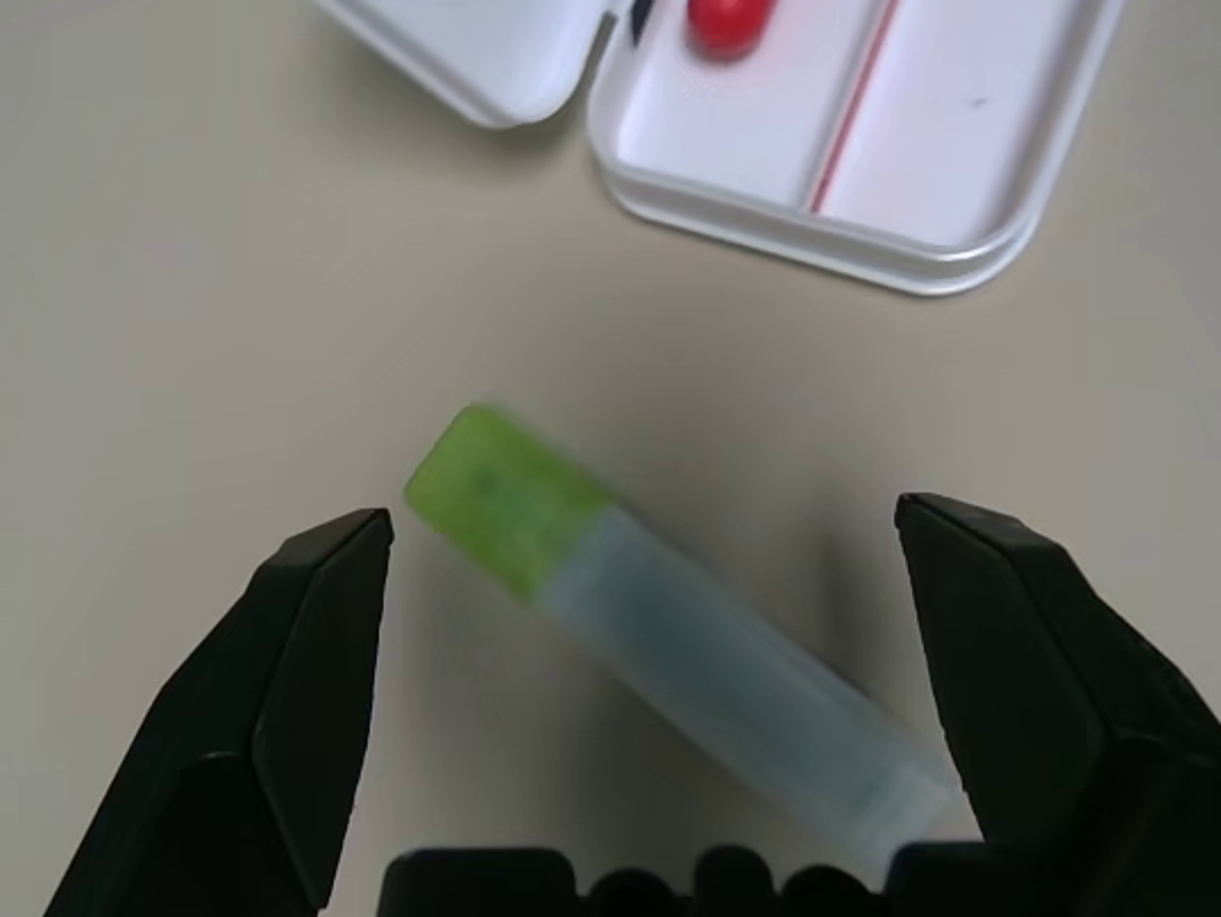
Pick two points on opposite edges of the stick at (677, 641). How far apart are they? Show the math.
Real span ≈ 2.6 cm
Edge pixels: (636, 691), (725, 585)
Span in the image = √((725 - 636)² + (691 - 585)²) = 138 px
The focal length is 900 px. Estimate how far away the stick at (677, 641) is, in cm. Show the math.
Distance from the camera = focal length × real span / span in the image = 900 × 2.6 / 138 = 17.0 cm
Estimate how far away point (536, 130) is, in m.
0.189
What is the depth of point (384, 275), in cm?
19.5
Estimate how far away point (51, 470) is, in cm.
20.8
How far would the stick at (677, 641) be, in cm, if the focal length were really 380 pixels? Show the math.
Distance from the camera = focal length × real span / span in the image = 380 × 2.6 / 138 = 7.2 cm
